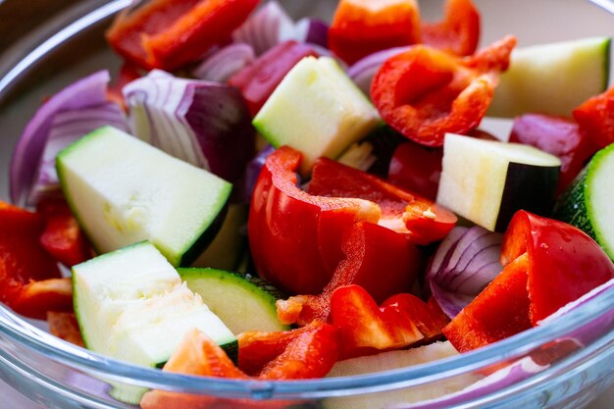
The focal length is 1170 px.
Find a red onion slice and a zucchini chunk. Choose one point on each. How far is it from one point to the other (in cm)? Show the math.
Red onion slice: at (41, 129), depth ≈ 31.4 cm
Zucchini chunk: at (139, 195), depth ≈ 28.7 cm
Offset in the image plane ≈ 3.5 cm
Depth offset = 31.4 - 28.7 = 2.7 cm
Straight-line distance = √(offset in the image plane² + depth offset²) = √(3.5² + 2.7²) = 4.4 cm
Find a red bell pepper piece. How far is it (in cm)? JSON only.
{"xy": [317, 233], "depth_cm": 26.2}
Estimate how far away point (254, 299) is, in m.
0.265
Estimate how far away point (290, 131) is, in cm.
29.0
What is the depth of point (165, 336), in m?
0.244
